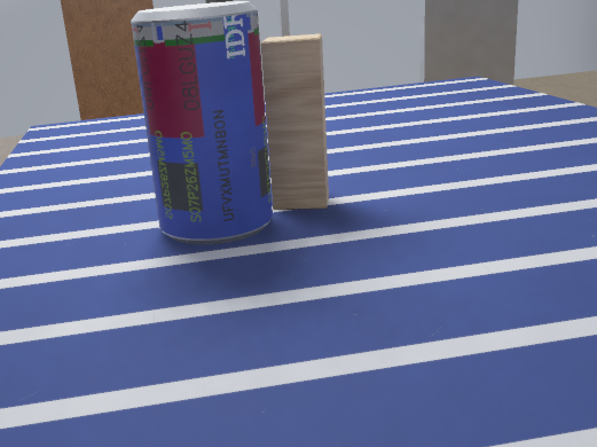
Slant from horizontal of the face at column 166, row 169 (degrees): 90
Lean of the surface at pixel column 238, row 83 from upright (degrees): 0
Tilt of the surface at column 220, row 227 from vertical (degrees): 0
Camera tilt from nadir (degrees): 70
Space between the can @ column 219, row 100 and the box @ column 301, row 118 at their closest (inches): 0.2
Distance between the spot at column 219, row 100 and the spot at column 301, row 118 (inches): 2.7
